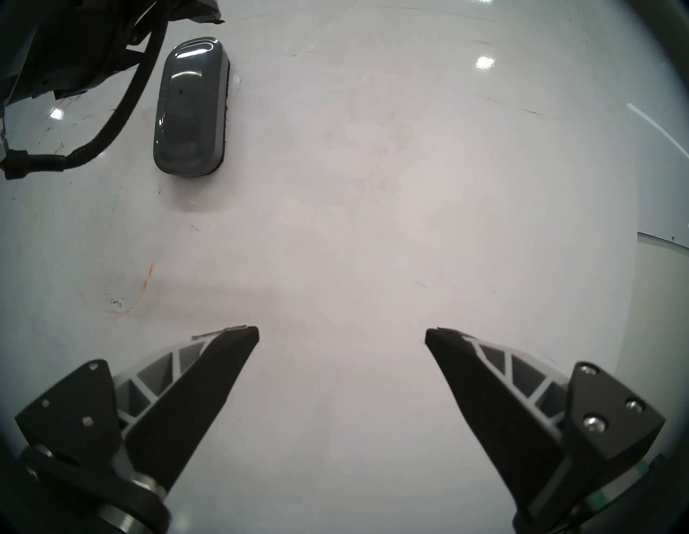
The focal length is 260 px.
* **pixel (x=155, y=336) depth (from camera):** 23 centimeters
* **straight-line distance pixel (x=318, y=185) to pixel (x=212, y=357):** 17 centimeters
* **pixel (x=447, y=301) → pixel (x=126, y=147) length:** 33 centimeters
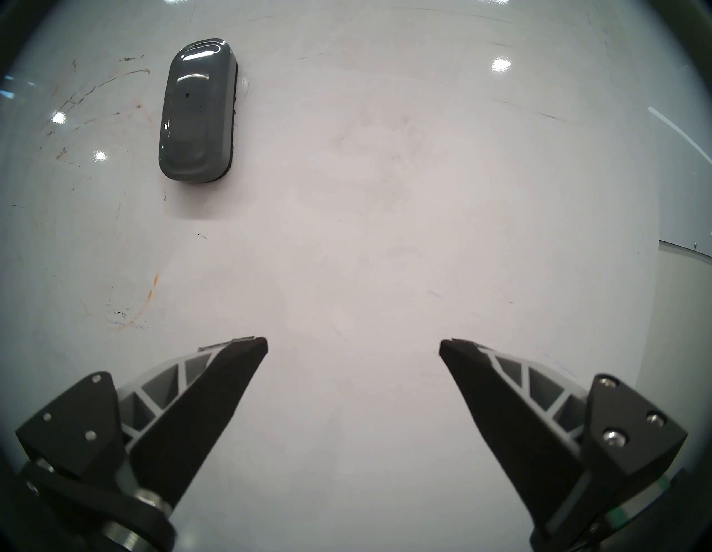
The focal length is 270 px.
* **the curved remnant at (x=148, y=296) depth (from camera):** 23 centimeters
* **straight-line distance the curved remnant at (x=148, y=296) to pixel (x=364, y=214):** 21 centimeters
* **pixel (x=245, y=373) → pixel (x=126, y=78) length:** 33 centimeters
